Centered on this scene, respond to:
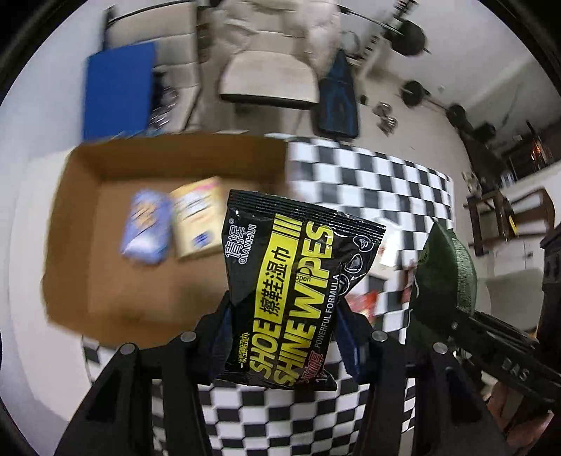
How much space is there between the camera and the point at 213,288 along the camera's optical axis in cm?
29.3

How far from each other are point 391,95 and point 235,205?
2.192 metres

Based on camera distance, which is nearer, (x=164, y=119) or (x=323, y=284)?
(x=323, y=284)

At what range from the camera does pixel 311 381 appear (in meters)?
0.100

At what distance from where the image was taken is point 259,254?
3.88 inches

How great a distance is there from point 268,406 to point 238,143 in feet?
1.326

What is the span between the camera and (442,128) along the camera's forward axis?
5.262 ft

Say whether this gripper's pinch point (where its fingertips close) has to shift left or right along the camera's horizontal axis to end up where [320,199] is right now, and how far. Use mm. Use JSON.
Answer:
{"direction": "right", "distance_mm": 63}

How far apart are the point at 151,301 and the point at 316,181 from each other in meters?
0.335

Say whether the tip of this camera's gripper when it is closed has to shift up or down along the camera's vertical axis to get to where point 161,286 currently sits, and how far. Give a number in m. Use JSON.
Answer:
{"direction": "down", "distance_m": 0.041}

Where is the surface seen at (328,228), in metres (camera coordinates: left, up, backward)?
(-0.021, 0.004, -0.097)

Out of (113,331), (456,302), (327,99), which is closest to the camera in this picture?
(456,302)

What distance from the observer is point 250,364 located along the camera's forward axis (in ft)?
0.331

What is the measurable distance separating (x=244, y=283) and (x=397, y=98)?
2244mm

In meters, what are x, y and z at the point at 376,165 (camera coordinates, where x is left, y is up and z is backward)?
(-0.192, 0.146, -0.390)

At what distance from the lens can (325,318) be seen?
0.098 metres

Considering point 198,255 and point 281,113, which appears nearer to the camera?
point 198,255

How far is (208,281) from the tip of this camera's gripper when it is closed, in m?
0.199

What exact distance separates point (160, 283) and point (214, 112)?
1140mm

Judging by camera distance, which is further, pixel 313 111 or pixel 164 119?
pixel 313 111

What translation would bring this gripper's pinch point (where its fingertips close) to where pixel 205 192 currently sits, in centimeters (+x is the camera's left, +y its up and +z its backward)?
(10.1, 9.2, -13.2)

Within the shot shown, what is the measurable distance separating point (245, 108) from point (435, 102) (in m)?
2.232

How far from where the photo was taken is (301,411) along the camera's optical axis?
0.284m

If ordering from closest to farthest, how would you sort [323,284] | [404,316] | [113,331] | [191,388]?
1. [191,388]
2. [323,284]
3. [113,331]
4. [404,316]

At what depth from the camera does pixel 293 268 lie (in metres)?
0.098

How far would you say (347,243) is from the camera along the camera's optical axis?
9.7 centimetres

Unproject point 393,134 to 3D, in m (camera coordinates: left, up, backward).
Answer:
(-0.880, 0.806, -1.382)
